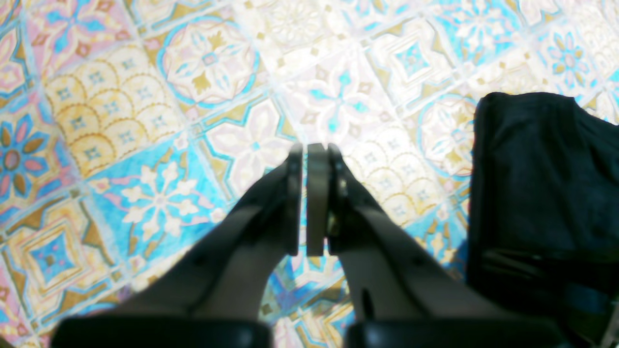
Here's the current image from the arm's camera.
<question>between the point at (87,150) and the point at (446,101) which is further from camera</question>
<answer>the point at (446,101)</answer>
<question>From the camera, how far is the point at (496,43) in centimetres?</question>
<answer>28.3 cm</answer>
<question>Estimate the distance between the camera and the point at (128,118). In centimetres, please.</question>
<answer>22.4 cm</answer>
<question>Determine the distance from the point at (447,200) to the point at (201,19). In centimetres, please.</question>
<answer>28.8 cm</answer>
<question>Tell me the distance between the point at (446,101) and the point at (128,118). In centimetres, please.</question>
<answer>29.8 cm</answer>
<question>Guess how far the point at (447,200) is from the lens. In centimetres, please.</question>
<answer>25.1 cm</answer>
<question>Depth to the point at (201,19), please. In centimetres, please.</question>
<answer>24.4 cm</answer>
